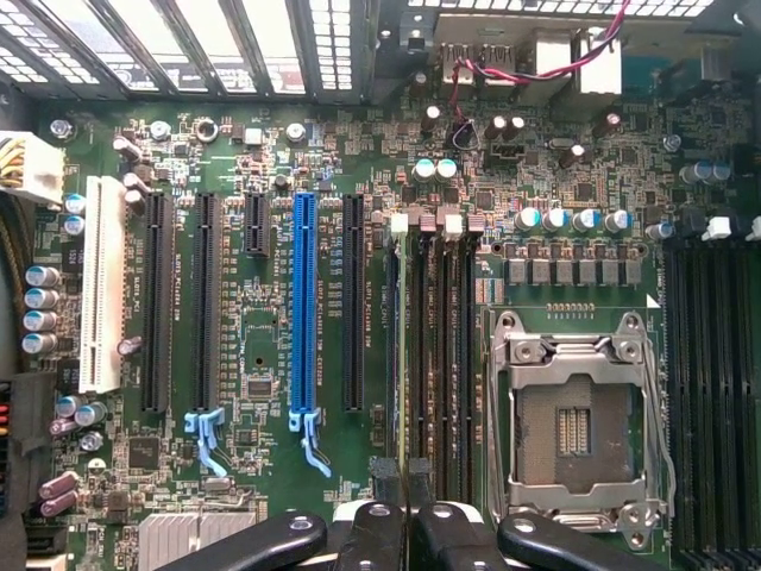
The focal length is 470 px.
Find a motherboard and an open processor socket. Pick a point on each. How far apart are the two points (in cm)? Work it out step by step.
Motherboard: pixel (262, 177), depth ≈ 20.5 cm
Open processor socket: pixel (576, 416), depth ≈ 20.4 cm
Gap across the image ≈ 17.3 cm
Depth gap = 20.5 - 20.4 = 0.1 cm
Distance = √(gap across the image² + depth gap²) = √(17.3² + 0.1²) = 17.3 cm
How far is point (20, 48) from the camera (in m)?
0.166
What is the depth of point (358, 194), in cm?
19.9
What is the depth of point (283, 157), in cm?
20.6
